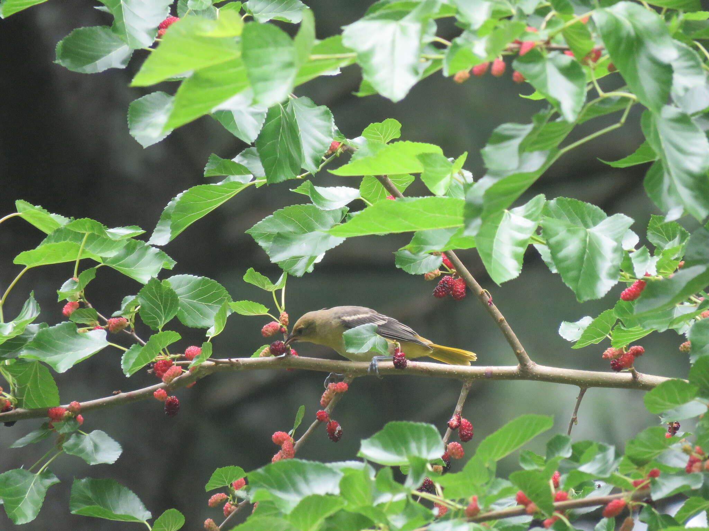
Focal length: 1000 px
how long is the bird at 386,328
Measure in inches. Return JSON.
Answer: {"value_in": 6.6}
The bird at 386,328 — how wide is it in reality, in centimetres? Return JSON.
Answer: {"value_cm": 5.5}
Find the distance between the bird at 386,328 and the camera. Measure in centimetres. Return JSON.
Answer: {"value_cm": 90.0}
